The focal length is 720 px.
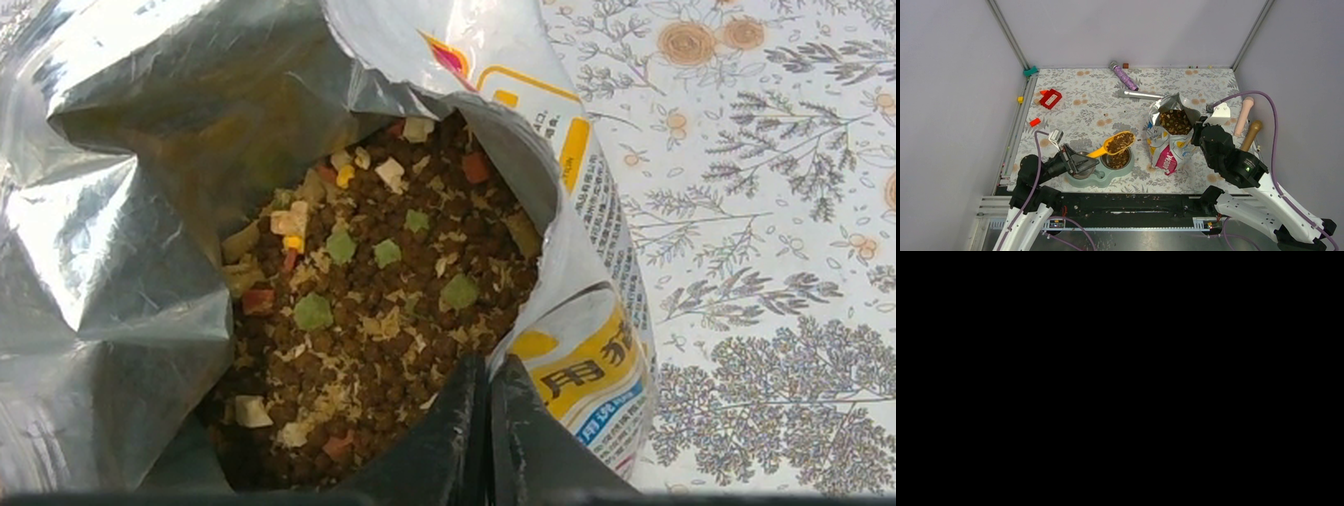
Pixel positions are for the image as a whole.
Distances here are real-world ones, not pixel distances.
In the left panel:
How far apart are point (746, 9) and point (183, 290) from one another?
438 mm

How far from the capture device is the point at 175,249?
24.3cm

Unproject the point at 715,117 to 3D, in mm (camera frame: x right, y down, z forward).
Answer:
(180, -91, 472)

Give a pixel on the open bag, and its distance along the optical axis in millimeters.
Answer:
(151, 160), 235 millimeters

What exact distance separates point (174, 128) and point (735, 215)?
0.338 metres

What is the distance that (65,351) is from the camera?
7.79 inches

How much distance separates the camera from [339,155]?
13.07 inches

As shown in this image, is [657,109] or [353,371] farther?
[657,109]

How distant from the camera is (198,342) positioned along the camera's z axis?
9.61 inches

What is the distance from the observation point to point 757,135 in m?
0.462

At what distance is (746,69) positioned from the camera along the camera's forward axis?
1.587 feet

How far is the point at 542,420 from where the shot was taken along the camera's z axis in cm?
10.3

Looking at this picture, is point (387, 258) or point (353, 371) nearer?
point (353, 371)

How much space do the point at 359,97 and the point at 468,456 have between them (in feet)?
0.657

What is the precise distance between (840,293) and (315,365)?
31.3 centimetres

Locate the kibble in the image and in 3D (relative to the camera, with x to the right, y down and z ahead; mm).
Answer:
(367, 327), at (-33, 31, 297)

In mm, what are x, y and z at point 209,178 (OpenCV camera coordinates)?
(-89, -27, 273)

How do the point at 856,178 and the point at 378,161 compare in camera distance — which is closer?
the point at 378,161

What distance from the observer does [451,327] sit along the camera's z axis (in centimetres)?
28.3
